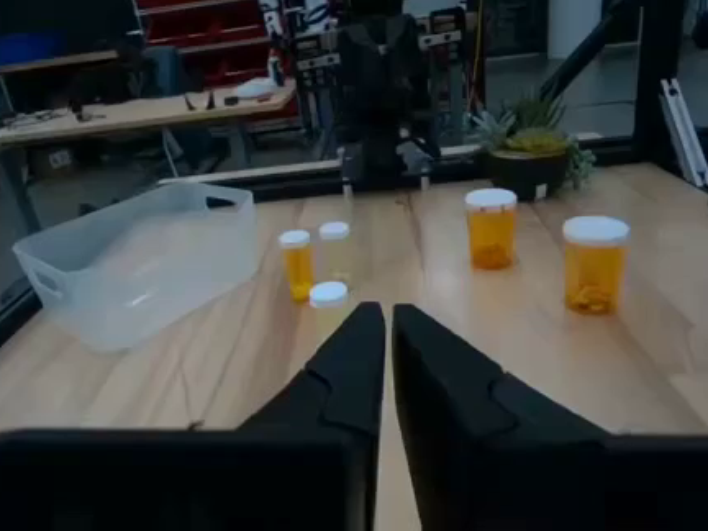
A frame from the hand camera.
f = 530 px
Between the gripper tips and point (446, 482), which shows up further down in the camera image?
point (446, 482)
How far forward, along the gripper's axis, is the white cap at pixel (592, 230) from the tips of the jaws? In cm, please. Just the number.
28.1
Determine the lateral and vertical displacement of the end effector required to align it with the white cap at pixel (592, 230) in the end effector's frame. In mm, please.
174 to the right / 74 down
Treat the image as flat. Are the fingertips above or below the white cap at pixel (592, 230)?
below
